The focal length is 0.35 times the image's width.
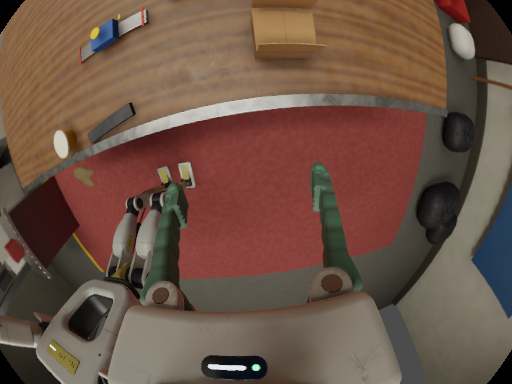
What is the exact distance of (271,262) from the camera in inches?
79.00

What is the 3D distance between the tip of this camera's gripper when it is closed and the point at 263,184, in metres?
1.318

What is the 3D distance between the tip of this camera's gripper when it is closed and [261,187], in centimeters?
133.0

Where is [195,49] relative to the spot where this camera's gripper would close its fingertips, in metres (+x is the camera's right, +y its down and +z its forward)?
(-0.143, -0.354, 0.164)

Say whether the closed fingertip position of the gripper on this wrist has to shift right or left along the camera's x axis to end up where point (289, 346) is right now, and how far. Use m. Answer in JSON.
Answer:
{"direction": "right", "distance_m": 0.019}

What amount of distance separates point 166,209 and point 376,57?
2.068 feet

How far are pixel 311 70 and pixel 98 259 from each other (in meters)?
3.489

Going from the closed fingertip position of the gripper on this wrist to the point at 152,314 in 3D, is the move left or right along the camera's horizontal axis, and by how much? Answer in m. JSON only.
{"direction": "left", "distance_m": 0.029}

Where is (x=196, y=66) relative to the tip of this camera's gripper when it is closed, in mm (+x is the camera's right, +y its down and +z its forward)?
(-141, -312, 189)

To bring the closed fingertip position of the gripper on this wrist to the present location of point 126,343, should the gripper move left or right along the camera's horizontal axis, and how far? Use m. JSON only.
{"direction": "left", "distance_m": 0.036}

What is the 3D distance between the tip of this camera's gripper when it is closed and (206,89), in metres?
0.358

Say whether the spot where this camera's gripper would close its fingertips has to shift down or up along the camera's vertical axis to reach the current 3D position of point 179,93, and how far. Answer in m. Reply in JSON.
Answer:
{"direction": "up", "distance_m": 0.252}

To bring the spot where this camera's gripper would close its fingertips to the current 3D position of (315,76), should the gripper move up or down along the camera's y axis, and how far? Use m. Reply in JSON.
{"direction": "up", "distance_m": 0.296}

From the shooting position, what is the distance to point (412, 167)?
1457 mm

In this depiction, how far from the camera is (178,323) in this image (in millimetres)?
46

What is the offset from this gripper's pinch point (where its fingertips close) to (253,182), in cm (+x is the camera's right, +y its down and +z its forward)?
(-1.1, -7.2, 130.2)

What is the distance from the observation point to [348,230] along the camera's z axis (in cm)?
182.5

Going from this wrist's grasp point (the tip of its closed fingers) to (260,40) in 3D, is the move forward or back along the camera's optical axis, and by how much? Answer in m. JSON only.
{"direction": "forward", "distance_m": 0.099}

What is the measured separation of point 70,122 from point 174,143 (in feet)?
2.988

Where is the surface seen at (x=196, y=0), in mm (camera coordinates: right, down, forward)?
(-155, -498, 261)
